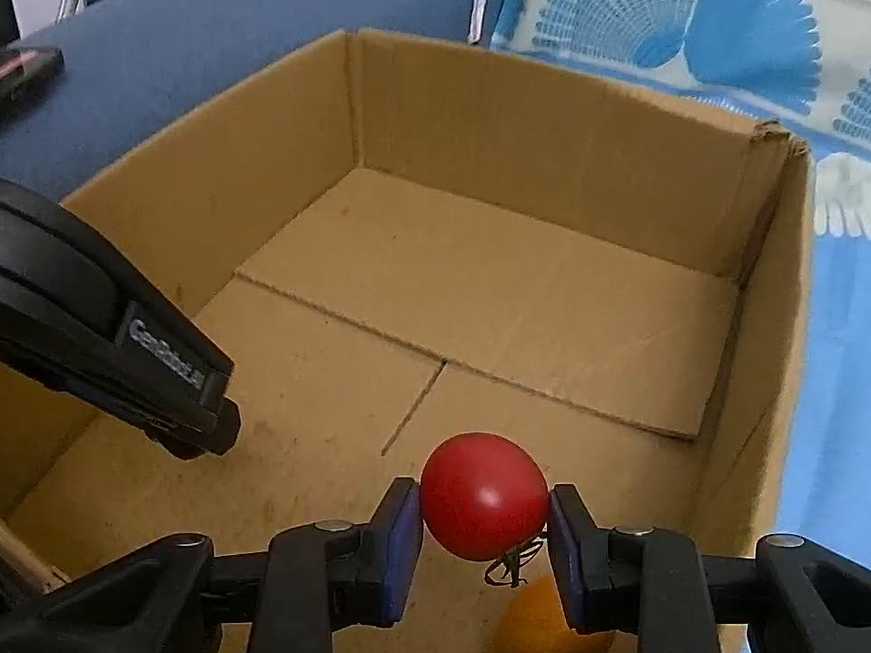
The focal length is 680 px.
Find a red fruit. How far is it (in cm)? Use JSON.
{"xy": [484, 493], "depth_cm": 13.4}
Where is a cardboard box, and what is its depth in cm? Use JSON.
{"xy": [419, 243], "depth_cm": 38.9}
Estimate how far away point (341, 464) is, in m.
0.283
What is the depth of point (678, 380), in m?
0.321
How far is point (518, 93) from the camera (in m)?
0.364
